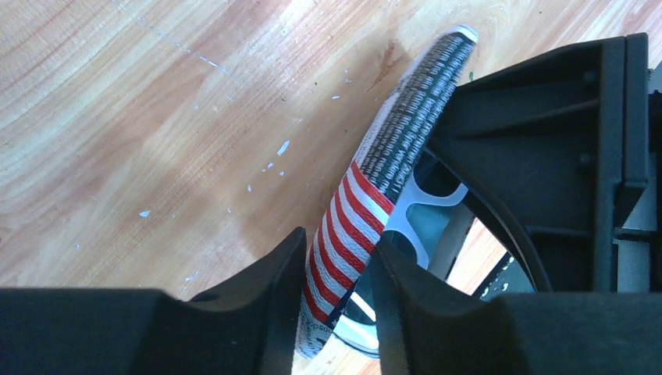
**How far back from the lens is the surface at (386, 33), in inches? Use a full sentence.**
The distance from the camera to the surface at (386, 33) is 7.1 inches.

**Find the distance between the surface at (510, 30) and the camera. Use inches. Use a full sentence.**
The surface at (510, 30) appears at a camera distance of 8.7 inches.

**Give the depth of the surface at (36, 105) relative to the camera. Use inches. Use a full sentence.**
The camera sees the surface at (36, 105) at a depth of 4.8 inches.

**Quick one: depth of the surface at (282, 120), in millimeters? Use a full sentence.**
From the viewpoint of this photo, the surface at (282, 120) is 167 millimeters away.

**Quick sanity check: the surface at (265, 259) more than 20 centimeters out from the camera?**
no

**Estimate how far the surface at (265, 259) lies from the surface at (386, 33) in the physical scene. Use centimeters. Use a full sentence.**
The direct distance between the surface at (386, 33) and the surface at (265, 259) works out to 13.9 centimeters.

